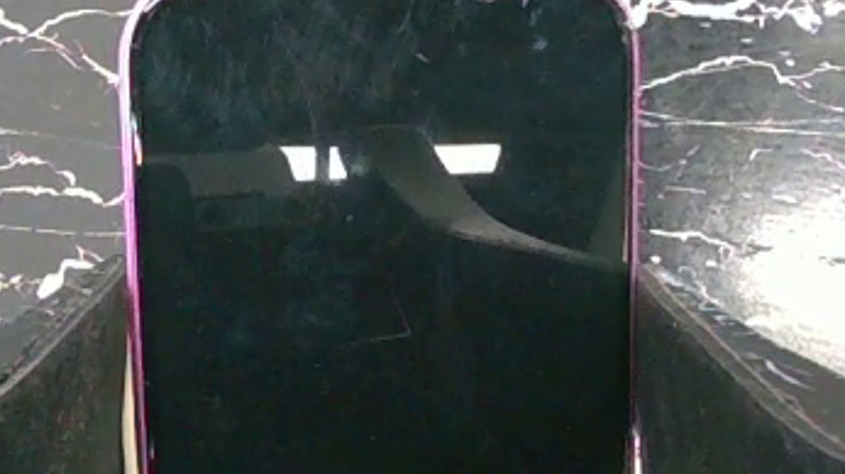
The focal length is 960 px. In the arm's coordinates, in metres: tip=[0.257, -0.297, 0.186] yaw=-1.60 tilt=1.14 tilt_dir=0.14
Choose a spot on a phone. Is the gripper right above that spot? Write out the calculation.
Phone: at (384, 157)
Spot straight below the gripper: (399, 288)
Error right in the image ≈ 0.007 m
Error up in the image ≈ 0.015 m
Image right, in the arm's axes = (cos(yaw), sin(yaw)) = (cos(-1.60), sin(-1.60)) = (-0.029, -1.000)
Image up, in the arm's axes = (-sin(yaw), cos(yaw)) = (1.000, -0.029)
Move = error right × image right + error up × image up = 0.007 × (-0.029, -1.000) + 0.015 × (1.000, -0.029) = (0.015, -0.007) m
Goal = tip + move = (0.257, -0.297) + (0.015, -0.007) = (0.272, -0.304) m
Distance to move = √(0.015² + (-0.007)²) = 0.017 m
Lined up (within 0.02 m)? 0.017 < 0.02, so yes
